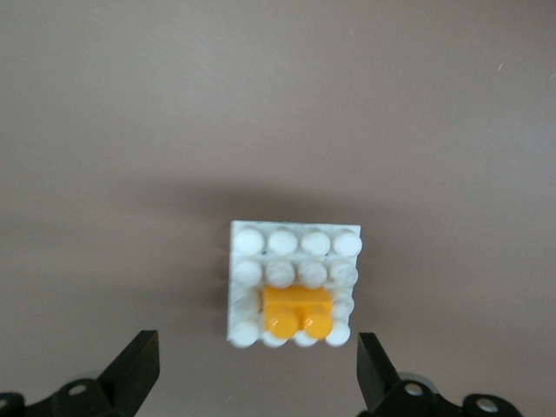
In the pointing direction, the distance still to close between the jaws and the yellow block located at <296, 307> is 5.5 inches.
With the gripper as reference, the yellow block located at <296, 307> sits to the right.
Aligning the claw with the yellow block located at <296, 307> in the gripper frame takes 1.0 inches right and 1.5 inches down.
